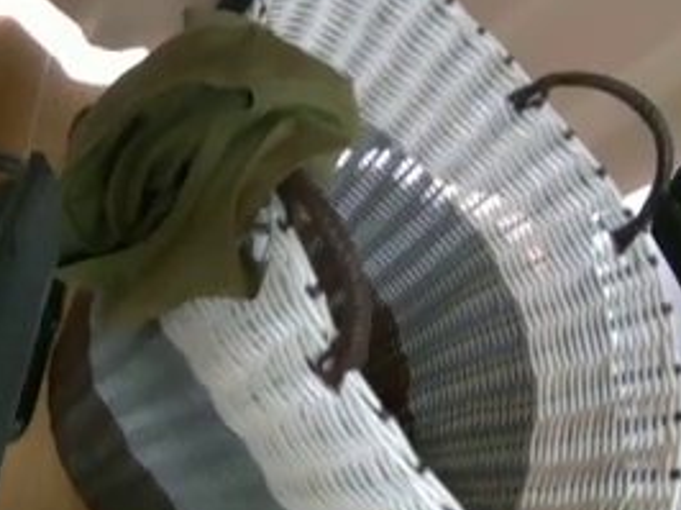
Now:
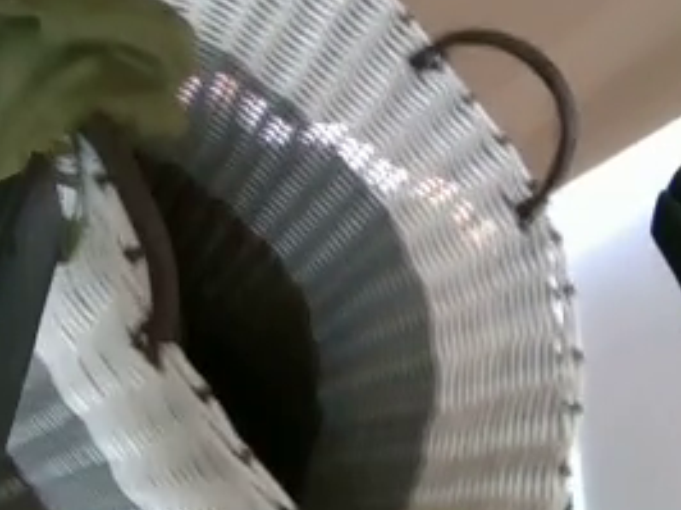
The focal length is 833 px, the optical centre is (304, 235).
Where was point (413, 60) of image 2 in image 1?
[513, 98]
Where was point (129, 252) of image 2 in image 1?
[310, 288]
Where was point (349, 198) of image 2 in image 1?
[442, 223]
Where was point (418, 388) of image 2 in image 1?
[514, 399]
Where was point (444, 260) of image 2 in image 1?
[538, 281]
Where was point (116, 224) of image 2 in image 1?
[298, 264]
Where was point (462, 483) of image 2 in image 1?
[569, 486]
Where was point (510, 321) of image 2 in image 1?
[607, 337]
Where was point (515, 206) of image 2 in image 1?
[612, 231]
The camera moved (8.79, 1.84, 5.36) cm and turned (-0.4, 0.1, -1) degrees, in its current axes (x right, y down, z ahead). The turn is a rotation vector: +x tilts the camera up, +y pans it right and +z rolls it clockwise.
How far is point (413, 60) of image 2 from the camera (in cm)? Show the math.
Same point in image 1: (513, 98)
Lens distortion: small
With the camera's turn undone = (513, 98) rotated by (0.4, -0.1, 1) degrees = (514, 96)
Parallax in x = 514 − 413 = 101 px
Pixels from centre = 514 − 304 = 210 px
Depth = (focal length × move right − pixels from centre × move ahead) ÷ parallax = (833 × 8.79 − 210 × 5.36) ÷ 101 = (7322.07 − 1125.6) ÷ 101 = 6196.47 ÷ 101 = 61.4 cm
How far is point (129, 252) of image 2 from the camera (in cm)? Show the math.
Same point in image 1: (310, 288)
Lens distortion: small
With the camera's turn undone = (310, 288) rotated by (0.4, -0.1, 1) degrees = (308, 282)
Parallax in x = 308 − 129 = 179 px
Pixels from centre = 308 − 304 = 4 px
Depth = (focal length × move right − pixels from centre × move ahead) ÷ parallax = (833 × 8.79 − 4 × 5.36) ÷ 179 = (7322.07 − 21.44) ÷ 179 = 7300.63 ÷ 179 = 40.8 cm
